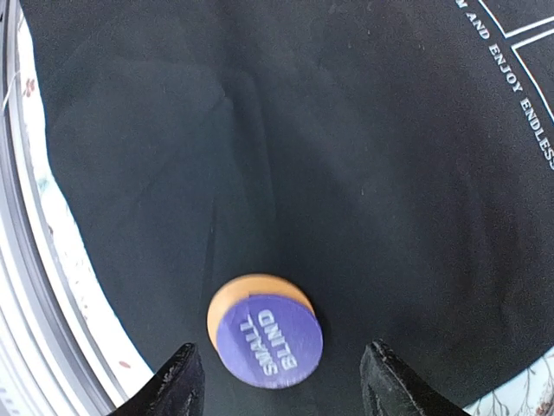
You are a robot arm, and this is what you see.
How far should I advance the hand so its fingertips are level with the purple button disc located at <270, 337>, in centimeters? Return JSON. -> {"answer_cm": 1.5}
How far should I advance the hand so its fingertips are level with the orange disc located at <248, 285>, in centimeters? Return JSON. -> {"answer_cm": 2.9}
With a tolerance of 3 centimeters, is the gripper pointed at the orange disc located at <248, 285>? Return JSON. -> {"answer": true}
